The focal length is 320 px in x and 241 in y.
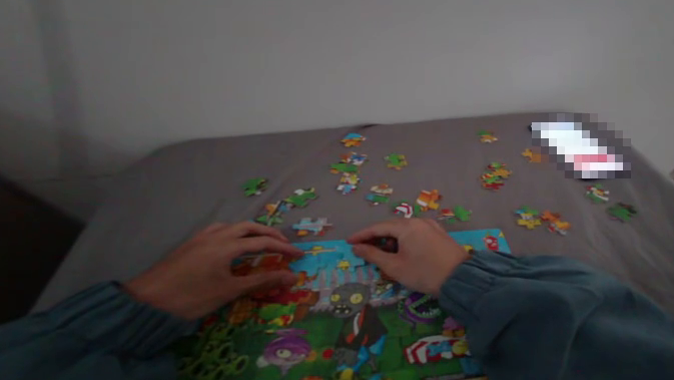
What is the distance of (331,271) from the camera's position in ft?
1.09

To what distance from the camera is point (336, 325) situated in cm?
29.0

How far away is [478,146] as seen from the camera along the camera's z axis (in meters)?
0.44

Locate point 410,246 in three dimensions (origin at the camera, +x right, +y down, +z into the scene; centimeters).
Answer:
(6.2, 6.4, 26.9)

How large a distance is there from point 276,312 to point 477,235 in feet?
0.69

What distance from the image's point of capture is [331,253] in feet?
1.14

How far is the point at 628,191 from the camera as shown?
0.33 meters

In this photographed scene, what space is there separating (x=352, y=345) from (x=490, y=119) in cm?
46.6

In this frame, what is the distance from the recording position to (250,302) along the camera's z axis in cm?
32.4

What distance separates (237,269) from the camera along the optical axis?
361 mm

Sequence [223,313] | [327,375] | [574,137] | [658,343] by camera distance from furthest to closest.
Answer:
[574,137] → [223,313] → [327,375] → [658,343]

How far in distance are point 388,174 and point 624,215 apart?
11.87 inches

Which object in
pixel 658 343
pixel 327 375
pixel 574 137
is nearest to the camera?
pixel 658 343

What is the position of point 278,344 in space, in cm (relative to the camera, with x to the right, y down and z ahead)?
(-4.1, 16.1, 28.8)

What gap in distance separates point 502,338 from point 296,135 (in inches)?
16.70

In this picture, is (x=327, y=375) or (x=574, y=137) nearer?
(x=327, y=375)

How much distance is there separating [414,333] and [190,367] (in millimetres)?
168

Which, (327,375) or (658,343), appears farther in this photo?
(327,375)

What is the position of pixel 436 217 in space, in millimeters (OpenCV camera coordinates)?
(115, 44, 361)

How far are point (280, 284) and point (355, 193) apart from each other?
0.15m

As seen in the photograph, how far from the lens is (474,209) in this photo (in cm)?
35.7

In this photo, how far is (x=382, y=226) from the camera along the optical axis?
0.30 m

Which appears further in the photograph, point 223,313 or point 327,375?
point 223,313
